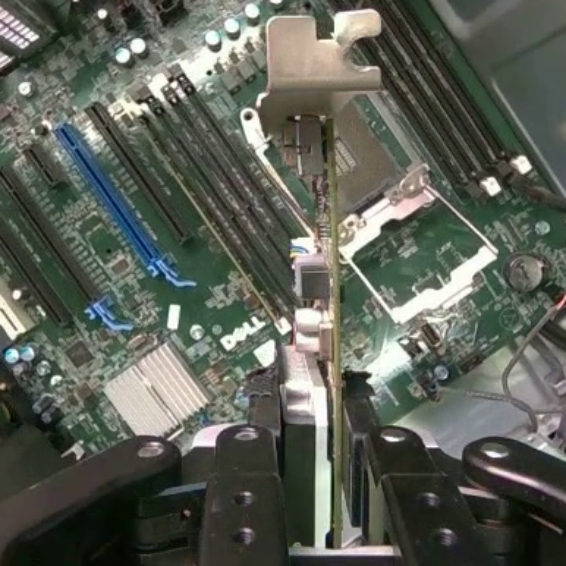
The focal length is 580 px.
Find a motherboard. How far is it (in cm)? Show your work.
Pixel: (110, 222)
Opposite edges: (11, 371), (455, 45)
Size in pixels = √((455 - 11)² + (371 - 45)²) = 551 px
Physical size ≈ 30.4 cm
Distance = focal length · physical size / size in pixels = 580 · 30.4 / 551 = 32.0 cm
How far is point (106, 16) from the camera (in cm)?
30.7
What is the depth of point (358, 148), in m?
0.32
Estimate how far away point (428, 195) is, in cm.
31.3
